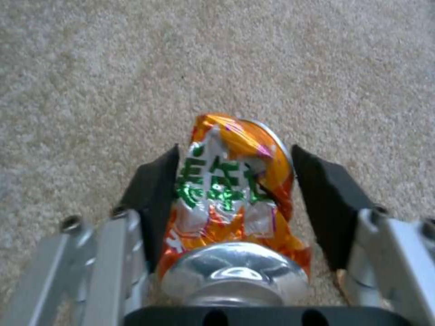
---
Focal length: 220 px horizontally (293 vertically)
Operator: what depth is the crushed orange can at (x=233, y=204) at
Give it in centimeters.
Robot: 11.0
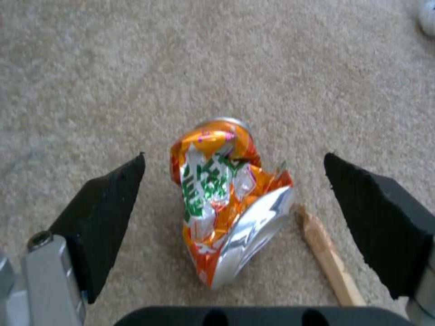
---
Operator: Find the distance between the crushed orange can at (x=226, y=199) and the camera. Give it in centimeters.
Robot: 13.5
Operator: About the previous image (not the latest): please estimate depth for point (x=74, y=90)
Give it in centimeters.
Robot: 17.1
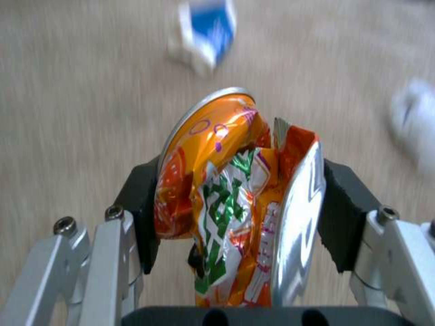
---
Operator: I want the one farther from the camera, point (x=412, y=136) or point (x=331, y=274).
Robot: point (x=412, y=136)
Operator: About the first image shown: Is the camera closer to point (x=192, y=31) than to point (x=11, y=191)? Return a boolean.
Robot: False
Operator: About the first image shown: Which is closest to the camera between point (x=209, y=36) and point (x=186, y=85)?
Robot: point (x=186, y=85)
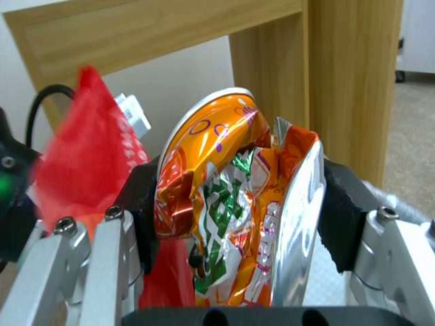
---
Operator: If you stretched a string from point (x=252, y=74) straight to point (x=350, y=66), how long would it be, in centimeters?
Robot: 30.6
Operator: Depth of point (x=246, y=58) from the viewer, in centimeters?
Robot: 76.8
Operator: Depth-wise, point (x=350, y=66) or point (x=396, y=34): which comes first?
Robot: point (x=396, y=34)
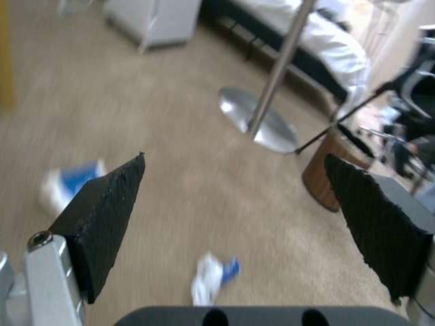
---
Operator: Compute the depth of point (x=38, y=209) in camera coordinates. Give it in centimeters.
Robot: 48.0
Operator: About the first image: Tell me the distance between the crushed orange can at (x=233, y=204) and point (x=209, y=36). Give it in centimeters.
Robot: 16.0
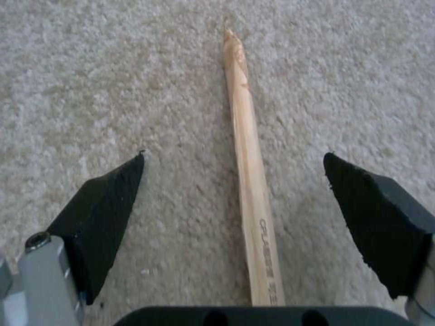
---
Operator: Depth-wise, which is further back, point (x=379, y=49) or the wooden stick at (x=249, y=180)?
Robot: point (x=379, y=49)
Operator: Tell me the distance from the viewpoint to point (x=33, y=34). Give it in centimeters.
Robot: 15.0
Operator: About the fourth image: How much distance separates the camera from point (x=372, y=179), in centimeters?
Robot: 59.4
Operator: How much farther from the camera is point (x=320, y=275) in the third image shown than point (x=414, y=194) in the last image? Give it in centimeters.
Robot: 10.5
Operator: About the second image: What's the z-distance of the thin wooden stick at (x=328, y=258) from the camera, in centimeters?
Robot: 16.2
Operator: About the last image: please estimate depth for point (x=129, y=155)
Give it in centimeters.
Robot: 12.3
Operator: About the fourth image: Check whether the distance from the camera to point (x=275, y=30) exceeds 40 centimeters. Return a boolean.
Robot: True
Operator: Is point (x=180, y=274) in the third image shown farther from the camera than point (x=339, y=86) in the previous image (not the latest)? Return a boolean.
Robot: False
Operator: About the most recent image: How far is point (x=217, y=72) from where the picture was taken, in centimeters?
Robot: 15.7
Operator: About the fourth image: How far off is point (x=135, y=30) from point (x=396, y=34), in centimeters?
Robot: 51.5
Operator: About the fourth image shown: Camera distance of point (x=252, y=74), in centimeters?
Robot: 76.2
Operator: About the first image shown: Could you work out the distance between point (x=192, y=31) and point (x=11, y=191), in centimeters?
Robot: 17.6
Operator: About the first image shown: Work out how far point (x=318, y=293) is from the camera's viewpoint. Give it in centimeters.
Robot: 14.0
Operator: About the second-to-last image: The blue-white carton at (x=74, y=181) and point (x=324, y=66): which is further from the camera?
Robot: point (x=324, y=66)
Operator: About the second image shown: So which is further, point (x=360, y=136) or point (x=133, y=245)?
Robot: point (x=360, y=136)
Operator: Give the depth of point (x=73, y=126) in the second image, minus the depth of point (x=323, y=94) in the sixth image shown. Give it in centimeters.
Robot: 2.4
